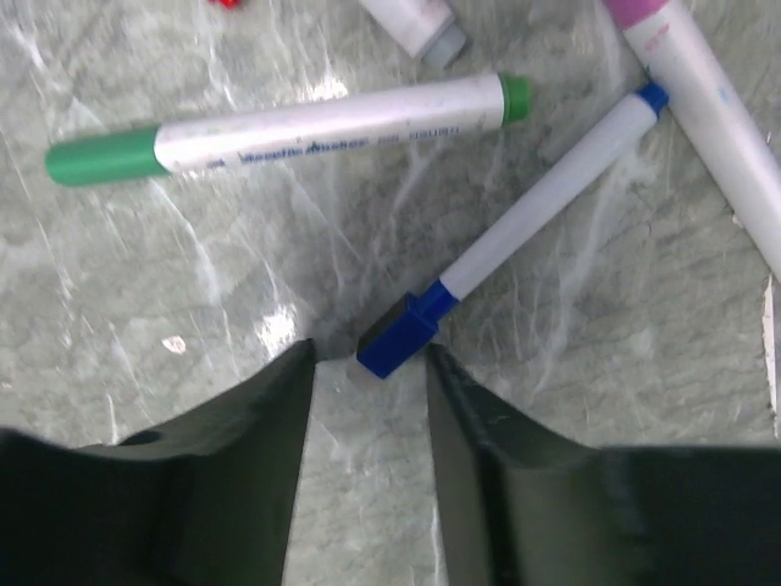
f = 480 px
What is the distance between the camera and the green cap seen at (x=103, y=158)? Round it. About 5 inches.
Estimate how far from the lens the blue cap seen at (x=398, y=335) is. Round it. About 5 inches.
